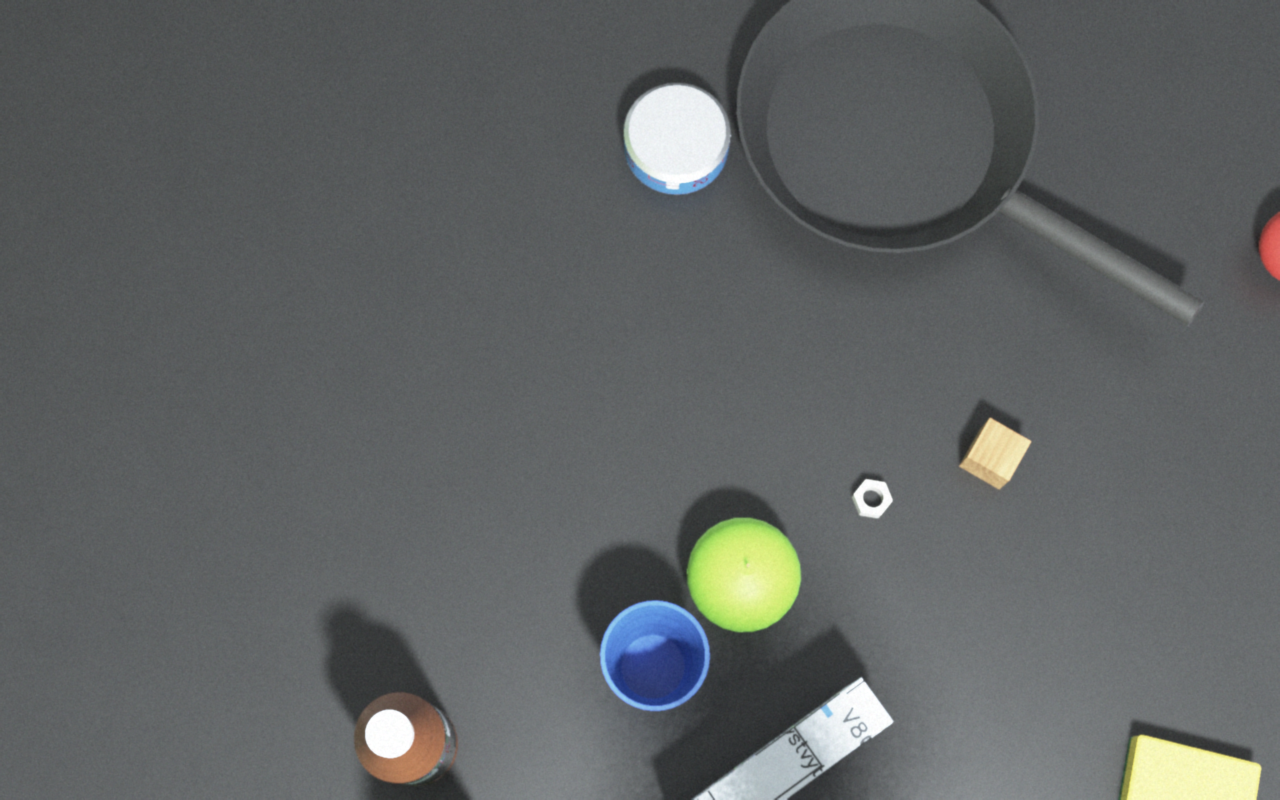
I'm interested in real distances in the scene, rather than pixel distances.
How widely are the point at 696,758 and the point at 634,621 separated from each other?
123mm

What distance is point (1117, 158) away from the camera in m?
1.417

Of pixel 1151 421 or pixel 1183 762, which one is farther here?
pixel 1151 421

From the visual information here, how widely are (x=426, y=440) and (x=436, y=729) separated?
0.259 meters

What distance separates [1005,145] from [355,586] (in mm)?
623

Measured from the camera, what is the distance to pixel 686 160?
1.376m

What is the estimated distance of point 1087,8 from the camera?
144.9 centimetres

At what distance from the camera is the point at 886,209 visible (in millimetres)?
1401

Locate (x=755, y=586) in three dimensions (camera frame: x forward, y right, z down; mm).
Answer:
(1255, 83, 135)

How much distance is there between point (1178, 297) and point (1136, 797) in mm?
373

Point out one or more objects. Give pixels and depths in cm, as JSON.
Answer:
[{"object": "nut", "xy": [880, 491], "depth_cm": 134.0}, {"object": "cube", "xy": [995, 453], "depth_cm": 132.2}]

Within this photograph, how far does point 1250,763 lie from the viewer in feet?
4.189

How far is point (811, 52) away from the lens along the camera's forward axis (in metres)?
1.433

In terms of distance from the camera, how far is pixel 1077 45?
1.441 meters

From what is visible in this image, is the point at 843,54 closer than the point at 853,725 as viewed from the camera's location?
No

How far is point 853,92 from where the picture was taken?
1424 millimetres

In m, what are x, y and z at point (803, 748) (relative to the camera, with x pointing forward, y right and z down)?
(1.214, 0.114, 0.243)

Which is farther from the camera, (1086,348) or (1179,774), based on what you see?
(1086,348)
